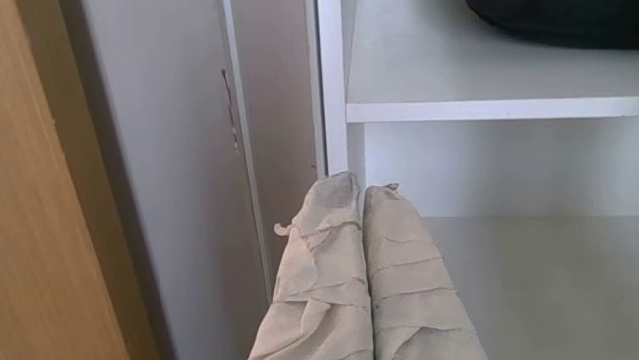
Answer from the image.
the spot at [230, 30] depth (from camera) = 43.7 cm.
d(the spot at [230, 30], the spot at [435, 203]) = 72.7 cm.
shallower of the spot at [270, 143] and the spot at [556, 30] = The spot at [270, 143].
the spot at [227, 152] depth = 49.2 cm.
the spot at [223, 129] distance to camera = 48.0 cm.
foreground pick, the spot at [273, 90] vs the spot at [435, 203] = The spot at [273, 90].
